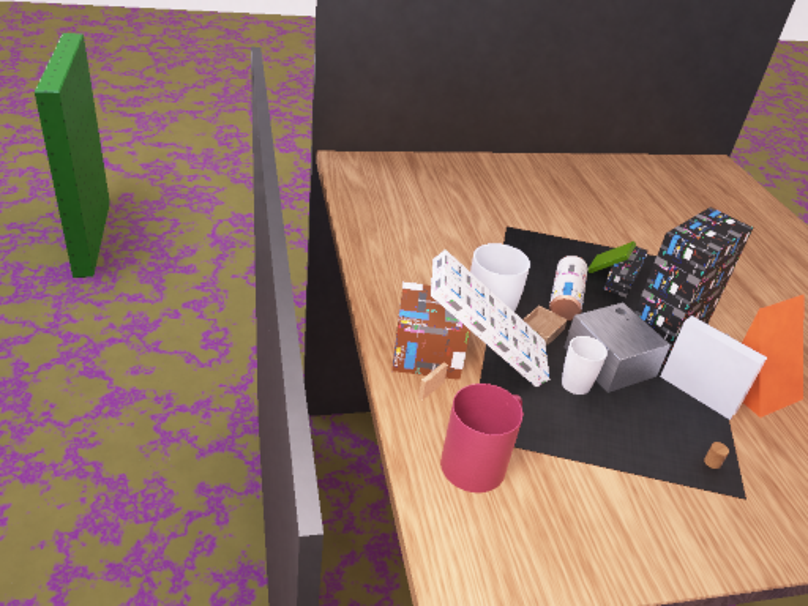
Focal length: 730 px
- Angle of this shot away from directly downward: 52°
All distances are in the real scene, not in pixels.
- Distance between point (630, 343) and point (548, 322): 162 mm
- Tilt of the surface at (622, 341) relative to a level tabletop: 0°
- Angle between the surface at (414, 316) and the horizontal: 1°
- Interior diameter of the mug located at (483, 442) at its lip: 85 mm
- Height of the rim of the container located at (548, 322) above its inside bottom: 19 mm
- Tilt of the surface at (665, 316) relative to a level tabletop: 90°
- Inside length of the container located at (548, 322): 62 mm
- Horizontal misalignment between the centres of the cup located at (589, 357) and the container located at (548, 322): 127 mm
